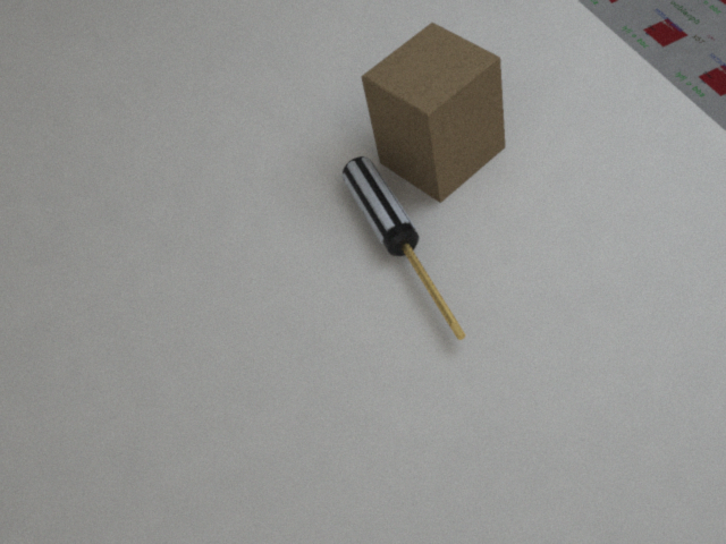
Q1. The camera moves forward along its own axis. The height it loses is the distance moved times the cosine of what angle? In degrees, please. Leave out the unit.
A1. 38

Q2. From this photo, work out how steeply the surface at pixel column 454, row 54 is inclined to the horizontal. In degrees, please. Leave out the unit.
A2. 0

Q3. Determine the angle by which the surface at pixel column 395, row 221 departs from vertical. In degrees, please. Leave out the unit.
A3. 84

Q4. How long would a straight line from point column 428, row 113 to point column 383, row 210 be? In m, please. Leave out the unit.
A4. 0.068

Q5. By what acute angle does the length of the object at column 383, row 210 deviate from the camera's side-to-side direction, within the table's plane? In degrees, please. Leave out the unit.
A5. 67

